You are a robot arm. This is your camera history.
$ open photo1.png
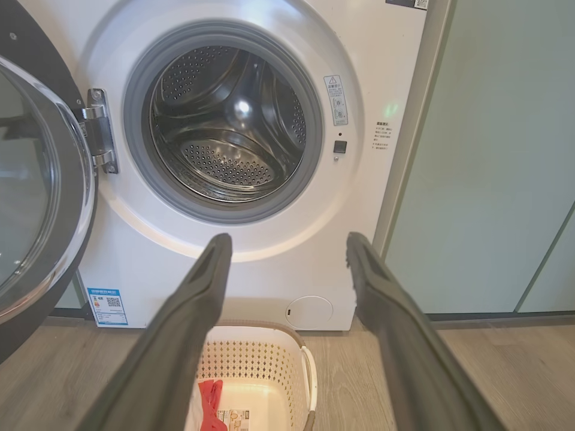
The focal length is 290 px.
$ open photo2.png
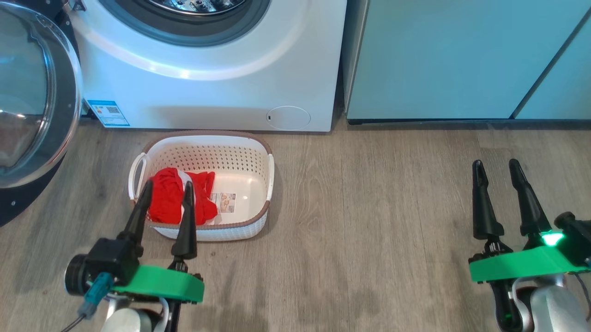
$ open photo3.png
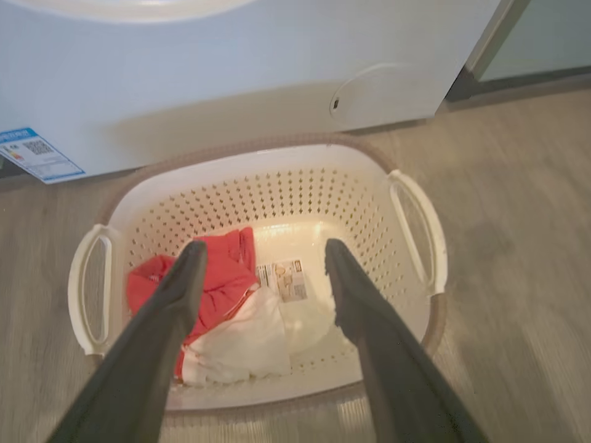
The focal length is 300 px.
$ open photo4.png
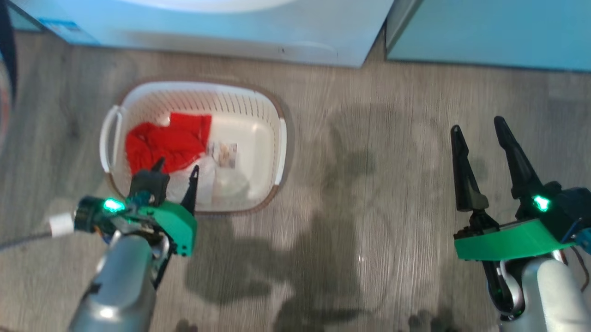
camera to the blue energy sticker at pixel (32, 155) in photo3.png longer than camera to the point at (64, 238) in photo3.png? No
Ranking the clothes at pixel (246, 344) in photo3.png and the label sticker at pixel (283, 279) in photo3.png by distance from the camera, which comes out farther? The label sticker
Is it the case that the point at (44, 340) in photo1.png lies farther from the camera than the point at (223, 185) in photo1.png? Yes
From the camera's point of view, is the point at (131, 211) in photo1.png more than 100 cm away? No
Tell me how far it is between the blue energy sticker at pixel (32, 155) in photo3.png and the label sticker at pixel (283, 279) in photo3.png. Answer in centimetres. 36.0 cm
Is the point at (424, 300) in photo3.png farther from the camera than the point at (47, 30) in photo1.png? No
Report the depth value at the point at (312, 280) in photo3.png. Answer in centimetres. 38.7 cm
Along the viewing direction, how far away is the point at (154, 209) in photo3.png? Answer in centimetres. 31.4 cm
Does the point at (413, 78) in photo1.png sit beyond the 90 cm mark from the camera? No
